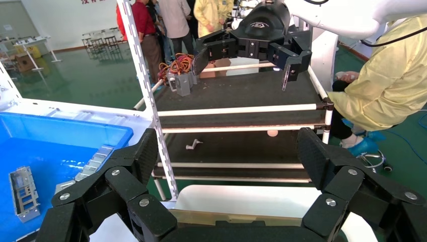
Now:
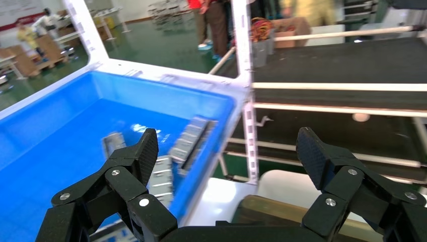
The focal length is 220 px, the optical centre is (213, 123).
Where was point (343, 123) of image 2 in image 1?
[259, 139]
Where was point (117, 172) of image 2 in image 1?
on the gripper
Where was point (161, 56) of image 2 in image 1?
[97, 86]
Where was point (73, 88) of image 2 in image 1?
out of view
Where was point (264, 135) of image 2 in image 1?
[194, 157]
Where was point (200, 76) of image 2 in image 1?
[114, 111]
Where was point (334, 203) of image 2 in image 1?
on the gripper
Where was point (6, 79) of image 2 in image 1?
out of view
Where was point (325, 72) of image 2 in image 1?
[236, 98]
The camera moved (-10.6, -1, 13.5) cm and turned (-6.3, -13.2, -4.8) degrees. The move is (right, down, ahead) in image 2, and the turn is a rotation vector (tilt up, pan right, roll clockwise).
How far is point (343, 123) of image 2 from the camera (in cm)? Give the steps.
In image 1: (259, 139)
Lens distortion: small
With the camera's turn undone = (259, 139) rotated by (6.3, 13.2, 4.8) degrees = (315, 121)
Disparity in x = 315 - 343 = -28 px
Pixels from centre = 315 - 213 = 102 px
Depth = (focal length × move right - pixels from centre × move ahead) / disparity = (220 × (-10.6) - 102 × 13.5) / (-28) = (-2332 - 1377) / (-28) = -3709 / (-28) = 132.5 cm
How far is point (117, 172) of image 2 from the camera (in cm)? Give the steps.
In image 1: it moves with the camera, so can't triangulate
Depth ≈ 10.5 cm
